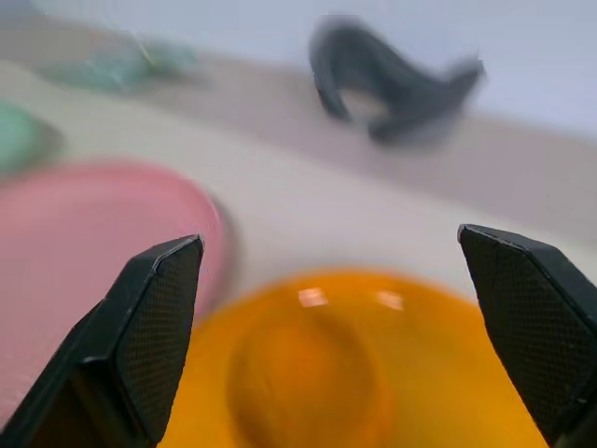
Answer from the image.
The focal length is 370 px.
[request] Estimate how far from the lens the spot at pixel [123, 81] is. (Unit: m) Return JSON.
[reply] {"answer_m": 0.447}
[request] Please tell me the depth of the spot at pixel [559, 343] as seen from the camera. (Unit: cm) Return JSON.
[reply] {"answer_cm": 6.4}
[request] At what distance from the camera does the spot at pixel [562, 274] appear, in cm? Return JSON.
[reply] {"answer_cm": 6.7}
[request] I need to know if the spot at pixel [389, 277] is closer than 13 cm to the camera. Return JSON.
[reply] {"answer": false}
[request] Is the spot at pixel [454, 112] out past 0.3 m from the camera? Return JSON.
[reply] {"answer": true}
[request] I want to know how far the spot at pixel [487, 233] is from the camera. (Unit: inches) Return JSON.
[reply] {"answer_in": 3.5}
